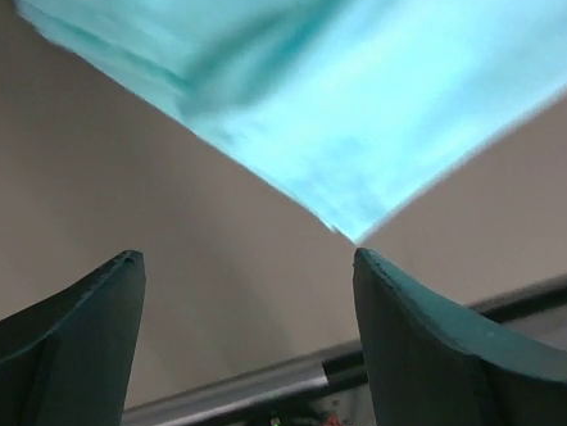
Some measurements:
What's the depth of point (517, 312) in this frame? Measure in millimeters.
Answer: ~390 millimeters
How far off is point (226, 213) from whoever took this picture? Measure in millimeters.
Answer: ~262 millimeters
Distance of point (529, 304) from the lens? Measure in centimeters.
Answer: ~39 centimeters
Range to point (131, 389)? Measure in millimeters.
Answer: ~369 millimeters
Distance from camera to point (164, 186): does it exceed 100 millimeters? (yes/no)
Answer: Yes
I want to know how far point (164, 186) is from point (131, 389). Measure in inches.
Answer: ~8 inches
